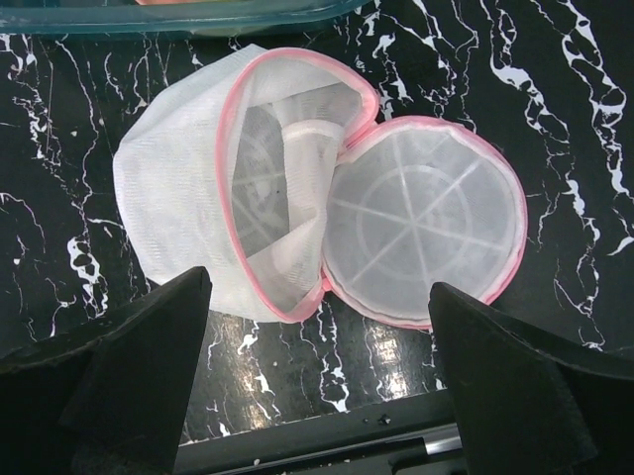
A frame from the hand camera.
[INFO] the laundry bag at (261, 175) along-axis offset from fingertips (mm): 166
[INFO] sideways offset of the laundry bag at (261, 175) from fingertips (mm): left by 47
